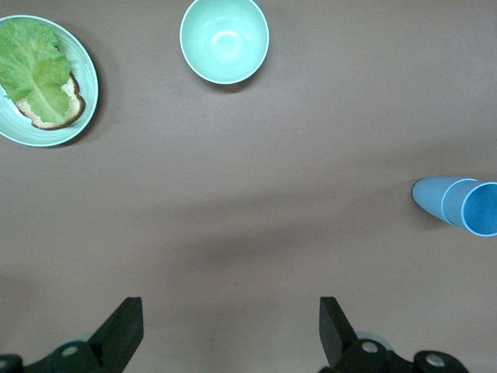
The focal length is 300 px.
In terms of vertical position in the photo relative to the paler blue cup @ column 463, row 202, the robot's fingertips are further down.
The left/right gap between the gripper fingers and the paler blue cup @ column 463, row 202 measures 0.311 m to the right.
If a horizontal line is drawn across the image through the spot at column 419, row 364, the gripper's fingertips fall above it.
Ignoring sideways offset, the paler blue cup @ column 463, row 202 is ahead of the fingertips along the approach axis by 0.262 m.
